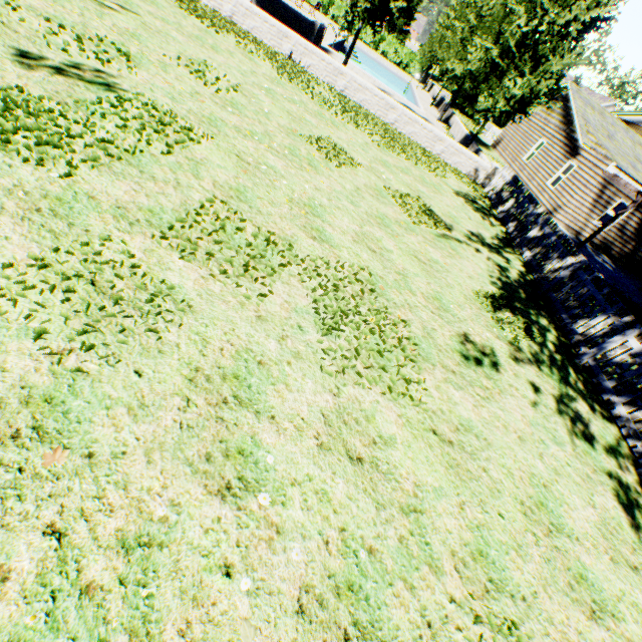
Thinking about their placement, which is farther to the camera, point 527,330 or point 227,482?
point 527,330

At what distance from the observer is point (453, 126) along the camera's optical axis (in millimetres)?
21828

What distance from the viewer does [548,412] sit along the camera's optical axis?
533cm

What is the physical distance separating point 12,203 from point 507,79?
57.1ft

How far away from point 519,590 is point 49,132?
7.35m

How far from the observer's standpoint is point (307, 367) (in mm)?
3598

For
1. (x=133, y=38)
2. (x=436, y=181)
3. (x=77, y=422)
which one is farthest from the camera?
(x=436, y=181)

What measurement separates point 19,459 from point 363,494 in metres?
2.60

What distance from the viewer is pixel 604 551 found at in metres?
3.93

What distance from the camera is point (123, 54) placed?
20.9ft

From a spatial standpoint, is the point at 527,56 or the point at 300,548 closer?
the point at 300,548

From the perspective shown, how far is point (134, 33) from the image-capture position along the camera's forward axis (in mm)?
7371

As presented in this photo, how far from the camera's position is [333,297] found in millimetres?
4477

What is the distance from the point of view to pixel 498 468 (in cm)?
398

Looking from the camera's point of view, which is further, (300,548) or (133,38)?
(133,38)

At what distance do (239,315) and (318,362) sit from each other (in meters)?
1.05

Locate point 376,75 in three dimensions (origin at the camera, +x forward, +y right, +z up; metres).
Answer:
(32.78, 5.69, 25.05)

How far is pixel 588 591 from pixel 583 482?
1568mm

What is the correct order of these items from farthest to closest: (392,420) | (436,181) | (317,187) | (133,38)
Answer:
(436,181)
(133,38)
(317,187)
(392,420)

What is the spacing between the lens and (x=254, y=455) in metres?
2.74

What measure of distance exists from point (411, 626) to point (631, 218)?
24.0m

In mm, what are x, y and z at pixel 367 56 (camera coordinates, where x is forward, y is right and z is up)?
(31891, 4634, 26260)

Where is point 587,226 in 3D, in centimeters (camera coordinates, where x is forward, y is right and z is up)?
(1848, 1534, 546)
